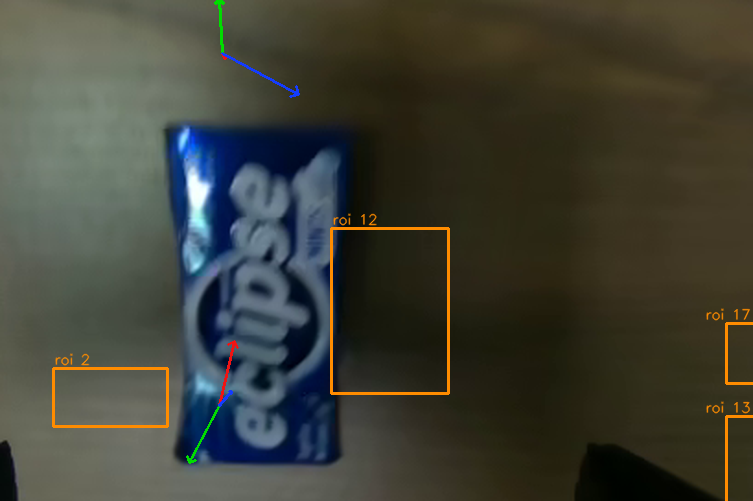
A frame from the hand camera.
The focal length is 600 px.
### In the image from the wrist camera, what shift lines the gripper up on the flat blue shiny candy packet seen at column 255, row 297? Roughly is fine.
left: 1 centimetre; up: 1 centimetre

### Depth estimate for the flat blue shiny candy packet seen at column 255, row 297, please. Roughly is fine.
~13 centimetres

